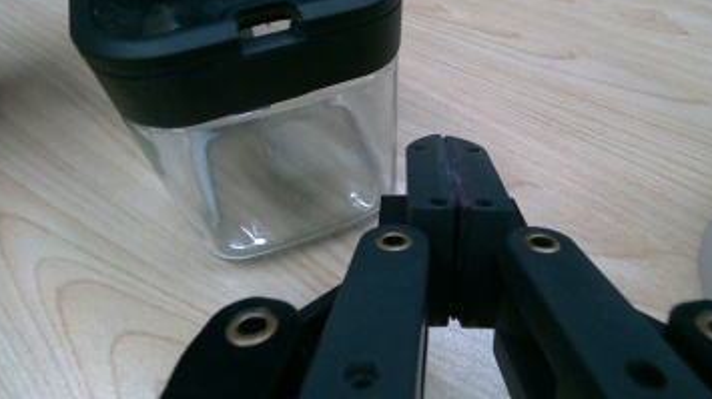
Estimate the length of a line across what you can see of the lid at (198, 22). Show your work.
Real size: about 7.1 cm
Opposite edges: (71, 22), (398, 22)
Size in pixels = 398 - 71 = 327 px
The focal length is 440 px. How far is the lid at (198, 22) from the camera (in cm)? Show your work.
Depth = focal length * real size / size in pixels = 440 * 7.1 / 327 = 9.6 cm
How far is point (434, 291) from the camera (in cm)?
8.1
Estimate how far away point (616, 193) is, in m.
0.172
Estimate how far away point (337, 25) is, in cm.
9.9
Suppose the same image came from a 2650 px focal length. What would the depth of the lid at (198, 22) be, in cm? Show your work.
Depth = focal length * real size / size in pixels = 2650 * 7.1 / 327 = 57.5 cm
